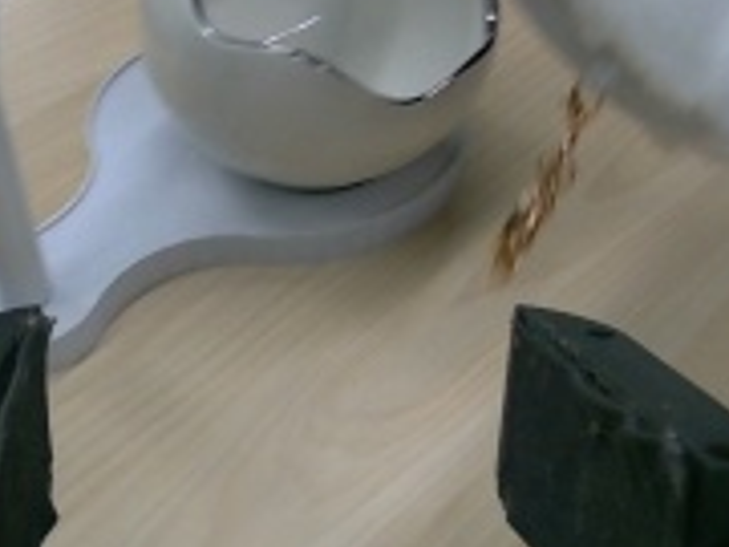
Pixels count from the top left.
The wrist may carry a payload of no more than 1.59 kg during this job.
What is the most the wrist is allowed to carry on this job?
1.59 kg
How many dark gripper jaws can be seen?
There are two dark gripper jaws in view.
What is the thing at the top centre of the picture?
A rounded, pale container with a shiny, wavy rim
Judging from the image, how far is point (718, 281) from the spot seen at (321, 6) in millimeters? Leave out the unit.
189
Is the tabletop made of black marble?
No, it looks like light wood.
